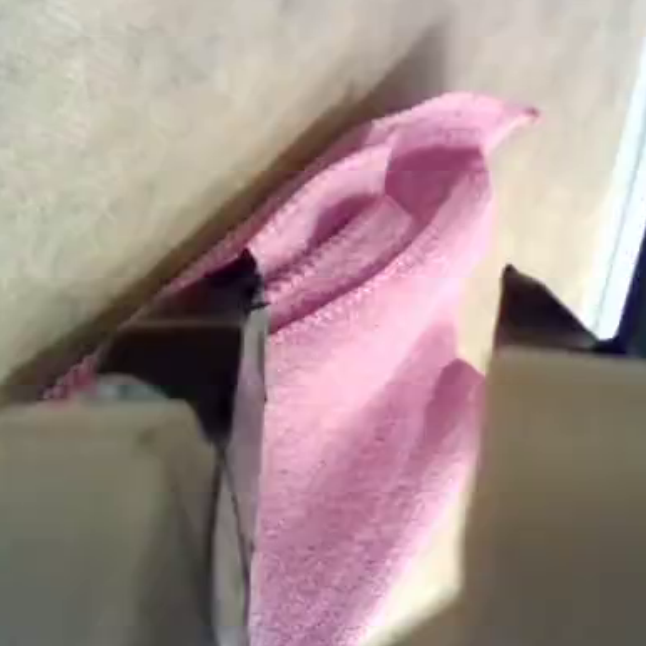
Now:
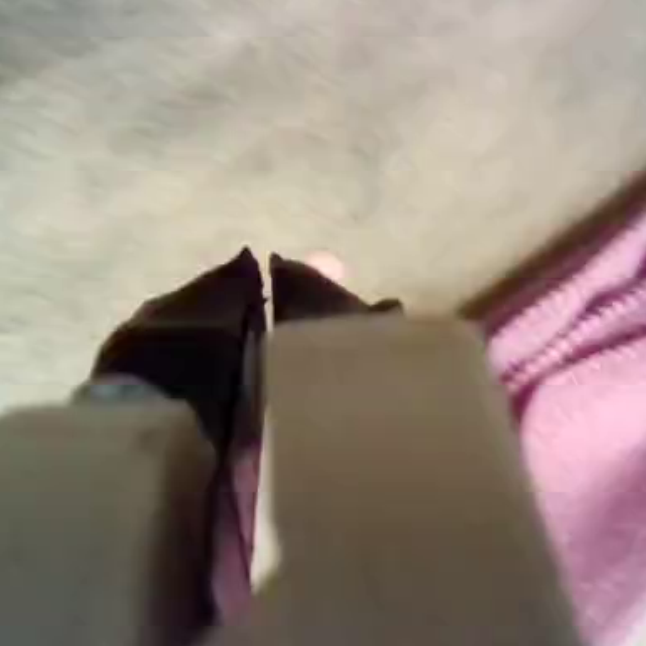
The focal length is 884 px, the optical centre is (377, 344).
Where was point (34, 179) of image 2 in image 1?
out of view
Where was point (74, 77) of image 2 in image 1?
out of view
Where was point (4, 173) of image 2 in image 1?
out of view
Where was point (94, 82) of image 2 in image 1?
out of view
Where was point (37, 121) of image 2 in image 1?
out of view
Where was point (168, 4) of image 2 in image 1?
out of view
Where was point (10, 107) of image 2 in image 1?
out of view
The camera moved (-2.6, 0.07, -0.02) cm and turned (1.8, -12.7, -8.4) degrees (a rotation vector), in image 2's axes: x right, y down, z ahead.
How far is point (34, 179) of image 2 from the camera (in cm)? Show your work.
Same point in image 1: out of view, so can't triangulate
Estimated depth ≈ 8.7 cm
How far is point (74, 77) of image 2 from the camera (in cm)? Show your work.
Same point in image 1: out of view, so can't triangulate
Estimated depth ≈ 8.4 cm
